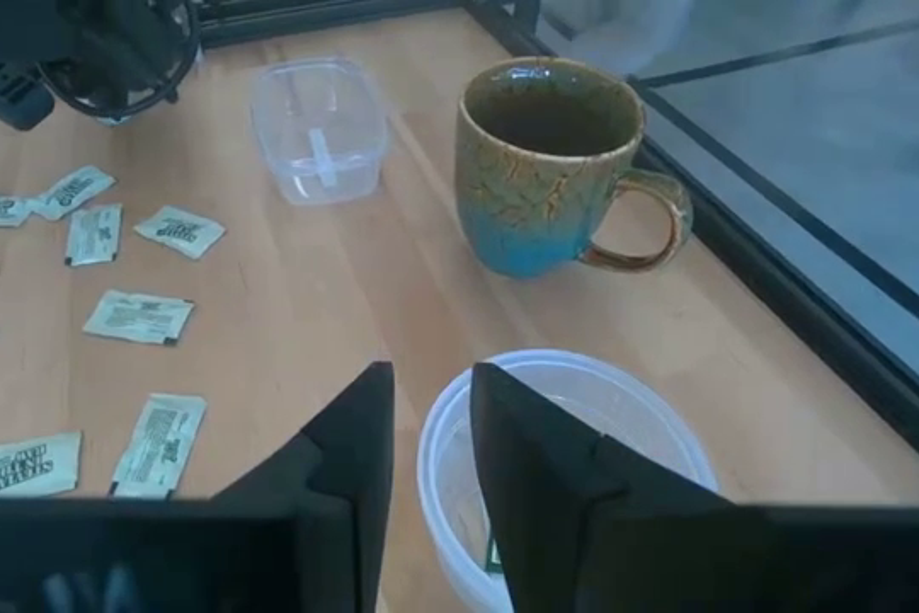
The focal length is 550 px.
If I'm looking through this camera, how far away is the mug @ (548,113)? Give it in centimeters. Spell it out.
Answer: thirty-four centimetres
sideways offset the mug vs gripper
Give it in centimeters. Spell it out.
Answer: right by ten centimetres
To center the gripper's aim on the mug, which vertical direction in the camera picture?
Answer: up
